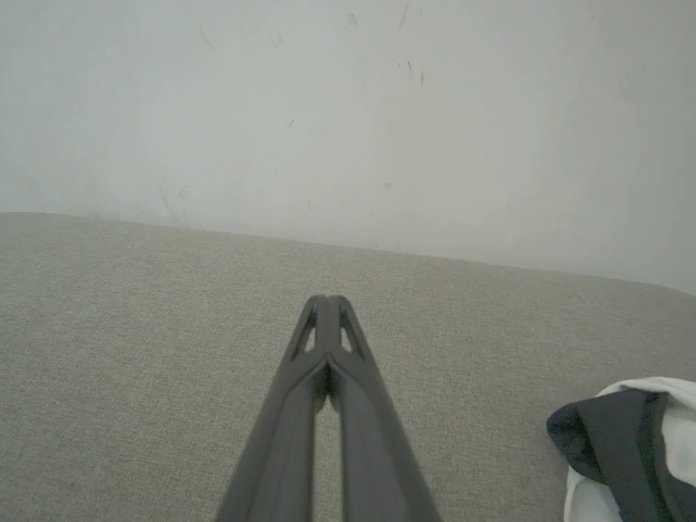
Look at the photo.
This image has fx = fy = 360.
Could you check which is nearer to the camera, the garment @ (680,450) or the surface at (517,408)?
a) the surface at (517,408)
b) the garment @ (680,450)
b) the garment @ (680,450)
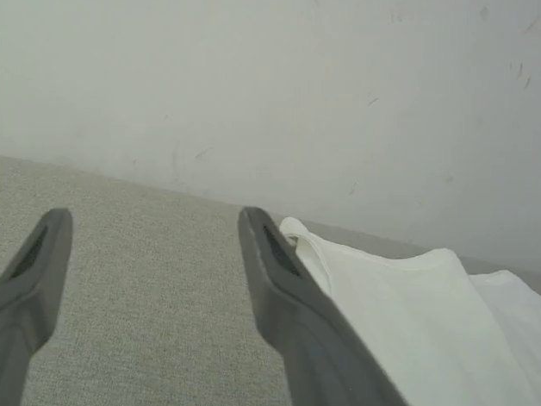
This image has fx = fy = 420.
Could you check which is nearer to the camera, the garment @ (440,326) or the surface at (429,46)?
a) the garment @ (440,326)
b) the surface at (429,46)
a) the garment @ (440,326)
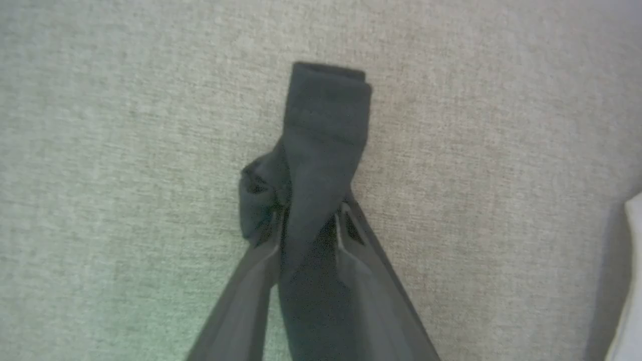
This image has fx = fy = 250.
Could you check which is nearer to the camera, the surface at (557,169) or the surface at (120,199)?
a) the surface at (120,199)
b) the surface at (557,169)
a) the surface at (120,199)
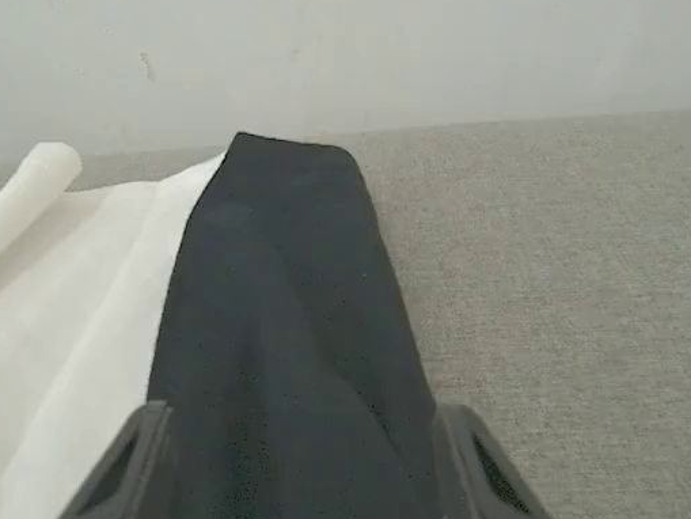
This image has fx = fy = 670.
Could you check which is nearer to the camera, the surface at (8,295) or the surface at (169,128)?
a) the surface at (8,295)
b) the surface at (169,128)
a) the surface at (8,295)
